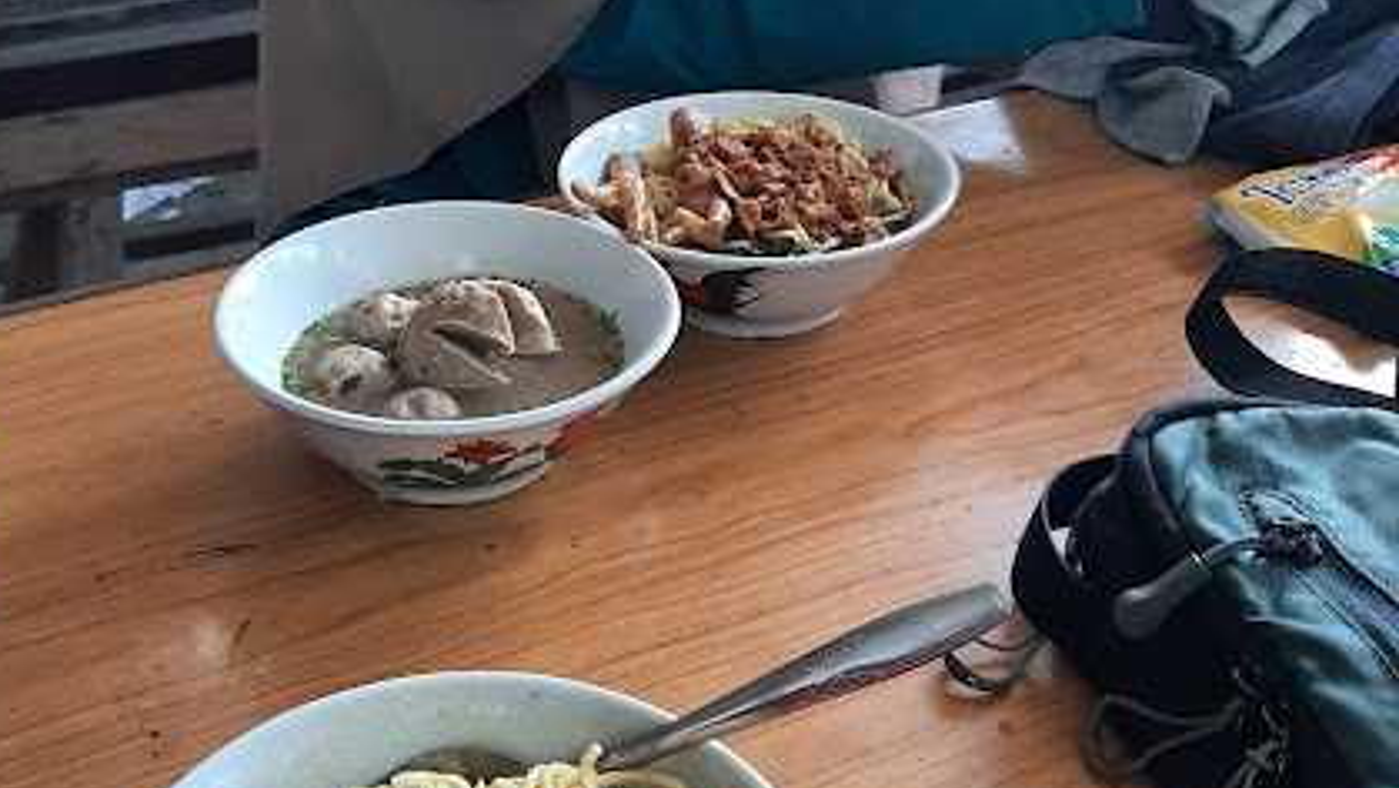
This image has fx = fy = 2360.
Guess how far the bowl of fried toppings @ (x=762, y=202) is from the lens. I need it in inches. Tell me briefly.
From the lens, the bowl of fried toppings @ (x=762, y=202) is about 35.7 in away.
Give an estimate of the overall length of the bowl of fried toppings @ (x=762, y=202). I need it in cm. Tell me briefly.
Physically, the bowl of fried toppings @ (x=762, y=202) is about 15.2 cm in length.
